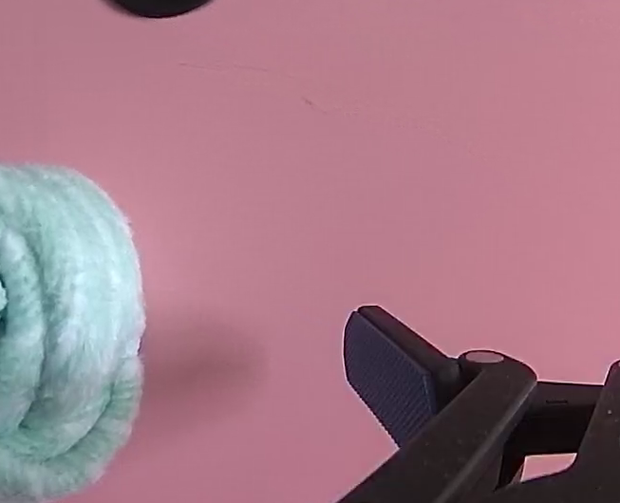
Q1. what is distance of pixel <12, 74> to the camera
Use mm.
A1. Approximately 195 millimetres.

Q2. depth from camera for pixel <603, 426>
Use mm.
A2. The depth is 82 millimetres.

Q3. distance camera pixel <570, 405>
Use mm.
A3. Looks like 95 millimetres.

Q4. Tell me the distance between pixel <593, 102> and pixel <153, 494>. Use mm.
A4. Roughly 168 millimetres in a straight line.

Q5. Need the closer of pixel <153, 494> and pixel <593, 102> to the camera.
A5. Pixel <153, 494> sits closer.

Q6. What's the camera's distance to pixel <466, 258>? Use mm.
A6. About 191 millimetres from the camera.

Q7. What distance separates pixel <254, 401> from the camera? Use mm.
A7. Roughly 180 millimetres from the viewpoint.

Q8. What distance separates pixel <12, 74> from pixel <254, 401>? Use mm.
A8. They're about 119 millimetres apart.

